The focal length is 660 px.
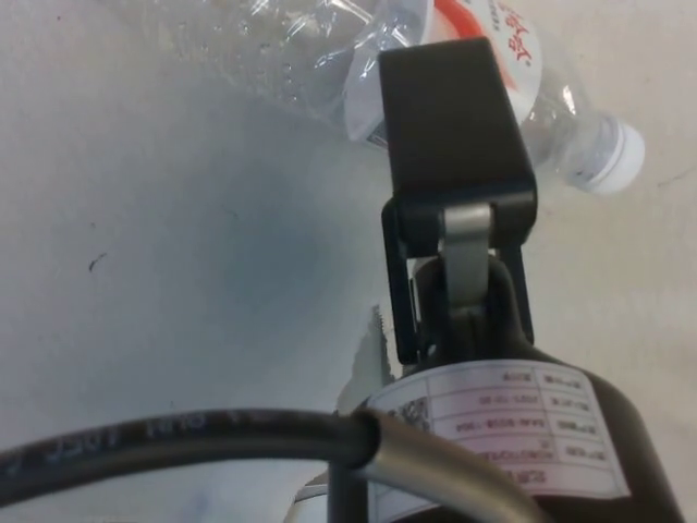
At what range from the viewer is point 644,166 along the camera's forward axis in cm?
33.4

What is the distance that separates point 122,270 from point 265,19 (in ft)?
0.63

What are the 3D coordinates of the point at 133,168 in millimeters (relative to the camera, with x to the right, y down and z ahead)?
(-101, -49, 311)

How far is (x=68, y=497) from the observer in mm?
504

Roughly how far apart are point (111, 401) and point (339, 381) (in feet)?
0.48

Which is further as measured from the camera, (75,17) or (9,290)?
(9,290)

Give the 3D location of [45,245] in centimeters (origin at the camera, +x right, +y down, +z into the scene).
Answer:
(-15.5, -1.4, 33.9)

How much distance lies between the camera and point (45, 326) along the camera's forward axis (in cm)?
37.8

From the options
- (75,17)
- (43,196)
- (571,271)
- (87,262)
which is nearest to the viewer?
(75,17)

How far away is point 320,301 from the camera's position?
1.249ft

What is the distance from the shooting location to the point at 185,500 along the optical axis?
51.1 centimetres

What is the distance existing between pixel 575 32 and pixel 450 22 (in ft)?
0.29

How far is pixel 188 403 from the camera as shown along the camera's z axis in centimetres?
43.6

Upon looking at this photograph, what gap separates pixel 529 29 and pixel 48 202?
23.1cm

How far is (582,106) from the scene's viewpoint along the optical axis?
0.25 meters

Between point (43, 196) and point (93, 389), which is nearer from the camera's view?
point (43, 196)

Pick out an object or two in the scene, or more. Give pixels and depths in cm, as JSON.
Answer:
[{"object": "bottle", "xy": [315, 56], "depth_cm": 21.6}]

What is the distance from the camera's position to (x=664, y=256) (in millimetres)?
378
